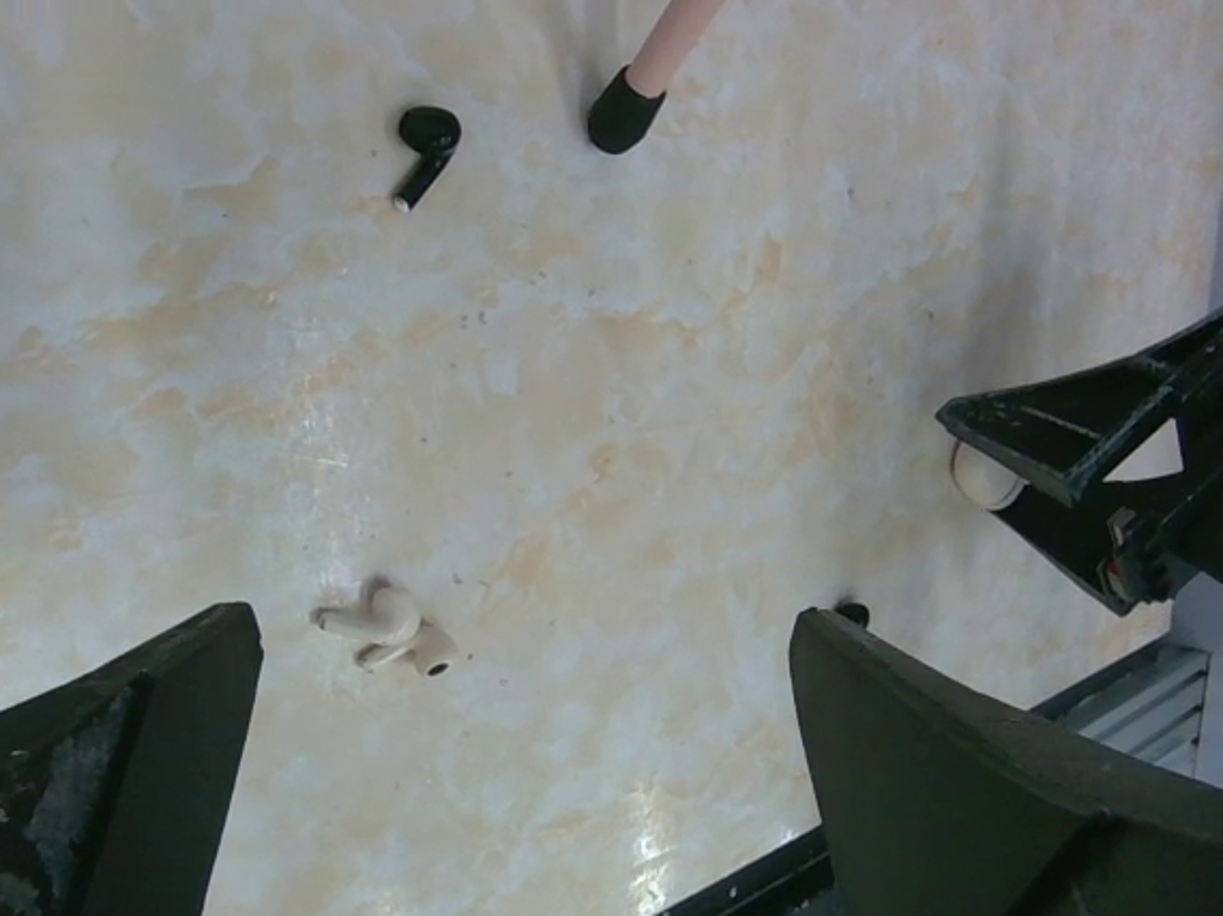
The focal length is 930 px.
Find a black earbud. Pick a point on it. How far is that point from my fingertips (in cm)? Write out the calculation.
Where the fingertips would meet: at (517, 635), depth ≈ 14.9 cm
Black earbud: at (430, 123), depth ≈ 27.6 cm
Ahead = object depth − fingertip depth = 27.6 − 14.9 = 12.7 cm
Right of the fingertips ≈ -2.6 cm
Down from the fingertips ≈ -13.6 cm
Total distance = √(ahead² + right² + down²) = √(12.7² + (-2.6)² + (-13.6)²) = 18.8 cm
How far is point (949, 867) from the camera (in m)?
0.093
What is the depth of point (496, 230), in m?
0.305
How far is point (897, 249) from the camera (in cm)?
42.2
